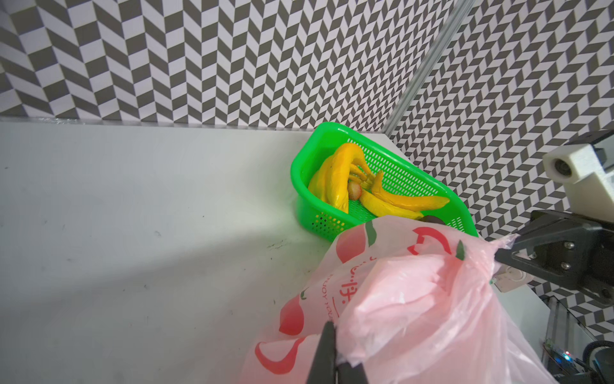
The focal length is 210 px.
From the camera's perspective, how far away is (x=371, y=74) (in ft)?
2.027

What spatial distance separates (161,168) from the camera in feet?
1.122

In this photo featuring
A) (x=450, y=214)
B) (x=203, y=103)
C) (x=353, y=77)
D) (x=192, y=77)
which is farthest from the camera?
(x=353, y=77)

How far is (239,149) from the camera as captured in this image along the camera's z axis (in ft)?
1.435

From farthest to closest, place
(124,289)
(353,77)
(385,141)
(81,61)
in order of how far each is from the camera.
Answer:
1. (385,141)
2. (353,77)
3. (81,61)
4. (124,289)

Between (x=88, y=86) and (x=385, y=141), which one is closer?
(x=88, y=86)

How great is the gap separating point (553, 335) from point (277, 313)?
2.082 ft

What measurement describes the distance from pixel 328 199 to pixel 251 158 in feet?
0.676

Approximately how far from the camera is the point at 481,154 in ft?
2.155

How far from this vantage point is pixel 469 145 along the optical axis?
0.673 metres

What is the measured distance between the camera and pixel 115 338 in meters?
0.207

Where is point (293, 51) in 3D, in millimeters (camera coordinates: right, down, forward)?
(-76, -315, 457)

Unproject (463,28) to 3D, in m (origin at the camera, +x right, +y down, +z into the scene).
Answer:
(0.388, -0.494, 0.625)

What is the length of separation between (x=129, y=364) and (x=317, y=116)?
59.3cm

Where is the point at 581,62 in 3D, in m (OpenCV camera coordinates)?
(0.565, -0.314, 0.484)

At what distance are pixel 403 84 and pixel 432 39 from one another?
0.427 ft

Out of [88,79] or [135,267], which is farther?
[88,79]

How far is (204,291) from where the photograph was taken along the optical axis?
26.2 centimetres

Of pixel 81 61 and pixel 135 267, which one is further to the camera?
pixel 81 61

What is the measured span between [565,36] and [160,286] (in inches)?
35.44

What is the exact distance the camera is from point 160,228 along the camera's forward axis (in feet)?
0.941

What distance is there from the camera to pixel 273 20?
15.68 inches

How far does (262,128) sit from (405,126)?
0.539m
